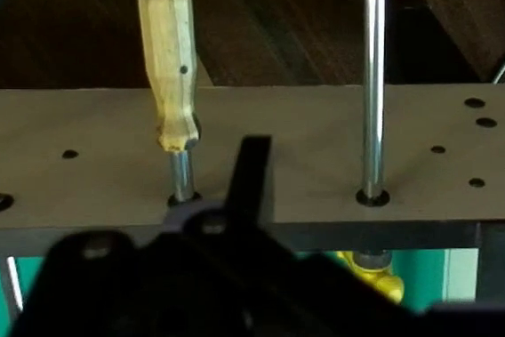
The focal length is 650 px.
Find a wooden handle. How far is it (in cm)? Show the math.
Location: (163, 3)
Edges: (146, 71), (197, 66)
Apparent span = sqrt((197 - 146)^2 + (71 - 66)^2) = 51 px
Real span ≈ 3.6 cm
Distance = focal length * real span / apparent span = 650 * 3.6 / 51 = 45.9 cm
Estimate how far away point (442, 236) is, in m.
0.501
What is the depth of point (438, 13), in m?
1.364
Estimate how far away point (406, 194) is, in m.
0.533
